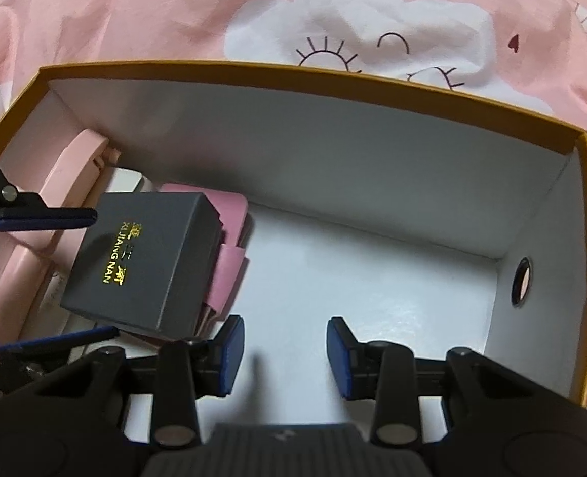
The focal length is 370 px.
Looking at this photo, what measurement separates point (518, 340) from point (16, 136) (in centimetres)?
29.9

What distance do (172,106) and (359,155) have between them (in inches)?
3.93

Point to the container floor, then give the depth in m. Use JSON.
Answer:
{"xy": [395, 280], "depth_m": 0.212}

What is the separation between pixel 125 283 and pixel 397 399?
0.150 meters

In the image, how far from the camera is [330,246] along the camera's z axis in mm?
228

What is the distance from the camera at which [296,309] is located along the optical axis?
0.708ft

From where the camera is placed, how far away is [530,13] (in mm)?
219

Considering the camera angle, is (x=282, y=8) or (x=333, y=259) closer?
(x=333, y=259)

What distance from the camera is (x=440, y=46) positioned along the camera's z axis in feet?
0.735

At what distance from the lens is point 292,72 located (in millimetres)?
138

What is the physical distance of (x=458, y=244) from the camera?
0.670ft

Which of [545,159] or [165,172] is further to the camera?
[165,172]

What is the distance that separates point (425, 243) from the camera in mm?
214

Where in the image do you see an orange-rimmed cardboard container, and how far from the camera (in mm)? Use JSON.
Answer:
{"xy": [294, 77], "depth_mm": 140}

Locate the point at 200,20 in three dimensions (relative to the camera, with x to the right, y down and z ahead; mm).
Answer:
(-72, -172, 258)

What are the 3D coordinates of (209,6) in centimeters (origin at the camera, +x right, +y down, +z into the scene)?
(-6.5, -18.4, 25.5)

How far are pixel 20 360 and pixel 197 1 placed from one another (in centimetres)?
27.6

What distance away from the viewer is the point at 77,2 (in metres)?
0.266

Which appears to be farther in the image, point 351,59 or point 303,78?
point 351,59
